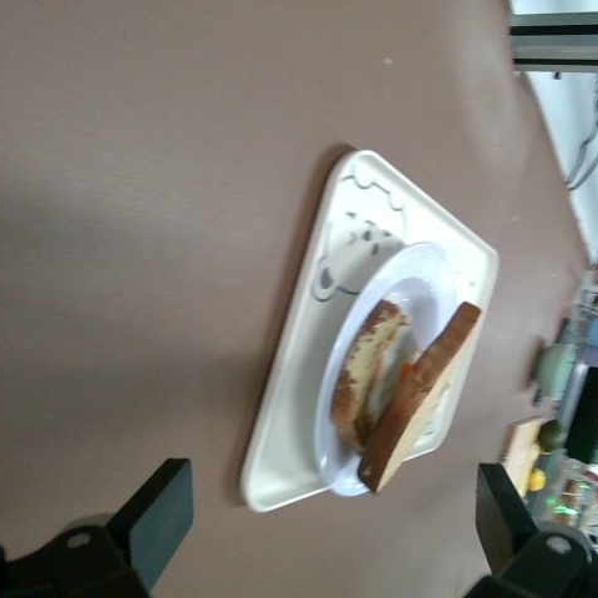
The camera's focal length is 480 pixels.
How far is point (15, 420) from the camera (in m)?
0.20
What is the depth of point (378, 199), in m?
0.38
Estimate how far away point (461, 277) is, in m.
0.57
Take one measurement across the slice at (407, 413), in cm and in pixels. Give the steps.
Actual span ≈ 16.1 cm
Edge pixels: (365, 484), (472, 306)
Span in the image = √((472 − 365)² + (484 − 306)²) = 208 px
